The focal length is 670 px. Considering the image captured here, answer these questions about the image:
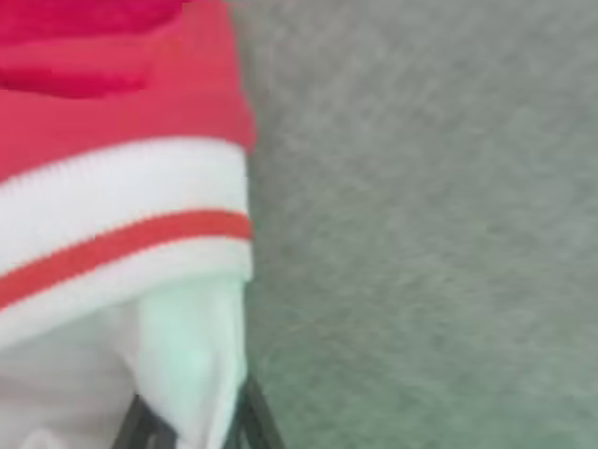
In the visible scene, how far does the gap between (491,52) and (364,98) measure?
2.0 centimetres

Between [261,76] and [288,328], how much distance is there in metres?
0.040

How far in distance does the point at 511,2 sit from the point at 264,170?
1.82 inches

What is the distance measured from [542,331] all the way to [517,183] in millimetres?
22

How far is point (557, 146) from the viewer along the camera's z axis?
0.357ft

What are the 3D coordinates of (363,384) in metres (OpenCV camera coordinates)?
(0.009, 0.024, 0.101)

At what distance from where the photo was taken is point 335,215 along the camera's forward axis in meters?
0.106

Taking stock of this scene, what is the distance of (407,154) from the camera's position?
0.108 m

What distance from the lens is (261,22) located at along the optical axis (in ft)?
0.368

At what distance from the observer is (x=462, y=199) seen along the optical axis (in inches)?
4.21

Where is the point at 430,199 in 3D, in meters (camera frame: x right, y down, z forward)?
(0.019, -0.004, 0.107)

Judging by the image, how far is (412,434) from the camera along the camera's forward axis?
0.100m

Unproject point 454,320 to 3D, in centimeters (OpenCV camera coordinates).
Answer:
(2.2, 1.4, 10.3)

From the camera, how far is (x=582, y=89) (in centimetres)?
11.1

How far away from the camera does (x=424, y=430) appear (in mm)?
100

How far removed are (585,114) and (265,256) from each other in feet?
0.170

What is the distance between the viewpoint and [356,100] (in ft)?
0.360
